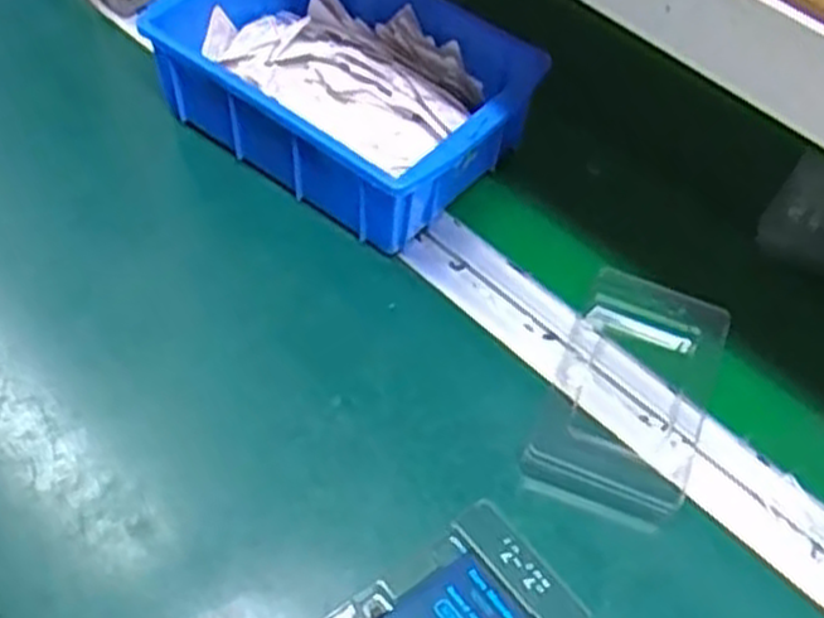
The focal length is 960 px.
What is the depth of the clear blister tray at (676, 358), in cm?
47.5
